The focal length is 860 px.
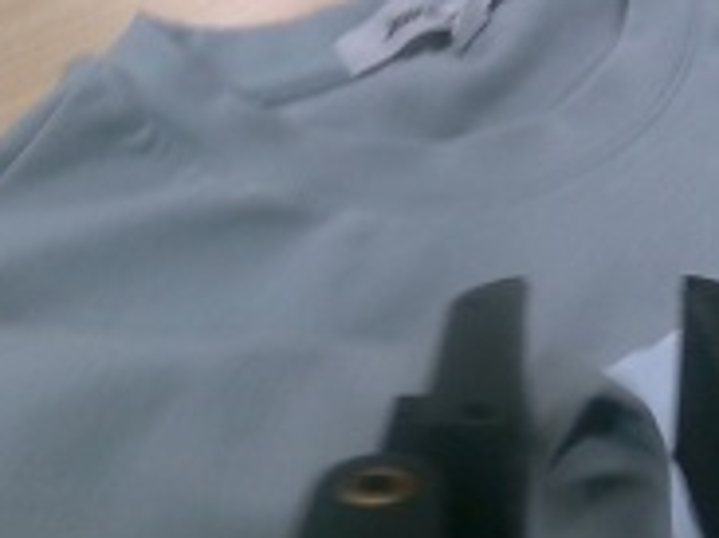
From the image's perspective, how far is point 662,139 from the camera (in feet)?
0.69

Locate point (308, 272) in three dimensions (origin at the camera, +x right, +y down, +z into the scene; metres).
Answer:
(-0.011, 0.001, 0.199)

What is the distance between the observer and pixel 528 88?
0.729 feet

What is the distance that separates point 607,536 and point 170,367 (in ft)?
0.32

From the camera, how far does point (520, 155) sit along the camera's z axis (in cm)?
21.2

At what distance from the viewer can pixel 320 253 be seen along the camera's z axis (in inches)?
7.95

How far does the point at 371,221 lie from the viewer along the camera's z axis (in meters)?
0.20

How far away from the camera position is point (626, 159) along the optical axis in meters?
0.21

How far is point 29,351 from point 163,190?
46mm

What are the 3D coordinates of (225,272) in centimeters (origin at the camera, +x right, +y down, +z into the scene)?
(-2.9, 0.1, 20.1)

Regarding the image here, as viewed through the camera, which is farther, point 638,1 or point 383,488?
point 638,1

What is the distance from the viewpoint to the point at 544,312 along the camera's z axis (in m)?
0.19

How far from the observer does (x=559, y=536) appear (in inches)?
6.24

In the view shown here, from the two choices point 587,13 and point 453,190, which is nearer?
point 453,190

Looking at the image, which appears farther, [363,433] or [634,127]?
[634,127]

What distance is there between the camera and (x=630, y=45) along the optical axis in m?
0.23

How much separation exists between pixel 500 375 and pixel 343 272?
0.12m

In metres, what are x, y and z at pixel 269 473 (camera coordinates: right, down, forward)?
(-0.017, 0.041, 0.177)

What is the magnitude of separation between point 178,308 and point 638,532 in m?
0.11

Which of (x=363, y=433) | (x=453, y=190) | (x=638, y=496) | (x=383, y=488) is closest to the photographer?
(x=383, y=488)

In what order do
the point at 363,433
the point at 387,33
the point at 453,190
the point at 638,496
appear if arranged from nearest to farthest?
the point at 638,496 → the point at 363,433 → the point at 453,190 → the point at 387,33

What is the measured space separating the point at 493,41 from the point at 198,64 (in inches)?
2.93

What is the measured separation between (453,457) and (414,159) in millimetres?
143
